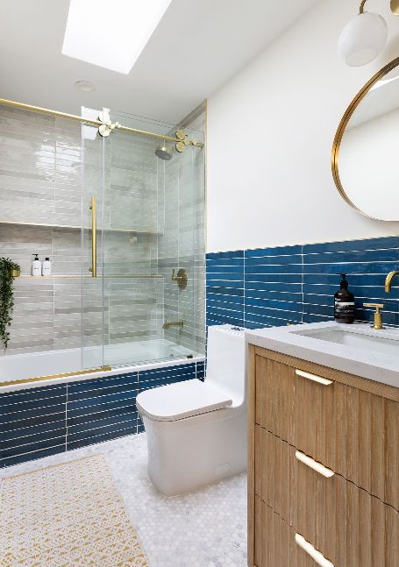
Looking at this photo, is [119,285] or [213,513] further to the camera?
[119,285]

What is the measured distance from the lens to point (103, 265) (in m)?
2.35

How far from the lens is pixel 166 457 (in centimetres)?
165

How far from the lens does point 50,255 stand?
292 cm

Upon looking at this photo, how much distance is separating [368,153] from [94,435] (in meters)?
2.17

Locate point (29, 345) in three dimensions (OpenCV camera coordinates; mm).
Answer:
(-1473, 536, 2795)

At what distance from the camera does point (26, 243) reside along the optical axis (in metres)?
2.81

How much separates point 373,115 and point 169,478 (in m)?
1.92

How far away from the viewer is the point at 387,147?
1372mm

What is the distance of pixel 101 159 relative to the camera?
237 centimetres

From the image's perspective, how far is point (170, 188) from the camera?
2.62 metres

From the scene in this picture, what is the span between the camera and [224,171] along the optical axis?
2364 millimetres

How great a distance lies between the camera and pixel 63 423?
2.00m

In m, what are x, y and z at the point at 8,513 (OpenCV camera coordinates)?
(-0.90, 1.08, 1.52)

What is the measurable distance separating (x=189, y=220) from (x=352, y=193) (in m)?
1.39

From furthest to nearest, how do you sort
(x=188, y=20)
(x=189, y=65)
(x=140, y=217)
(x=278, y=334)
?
1. (x=140, y=217)
2. (x=189, y=65)
3. (x=188, y=20)
4. (x=278, y=334)

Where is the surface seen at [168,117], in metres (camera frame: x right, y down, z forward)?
(-0.27, -1.44, 2.84)

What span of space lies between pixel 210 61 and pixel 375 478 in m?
2.30

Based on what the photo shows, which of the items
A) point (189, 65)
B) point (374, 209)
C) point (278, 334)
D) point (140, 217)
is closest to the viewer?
point (278, 334)

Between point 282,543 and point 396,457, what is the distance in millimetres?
564

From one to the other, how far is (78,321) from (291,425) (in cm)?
239

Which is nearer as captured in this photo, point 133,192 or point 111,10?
point 111,10

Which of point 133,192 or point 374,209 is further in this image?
point 133,192
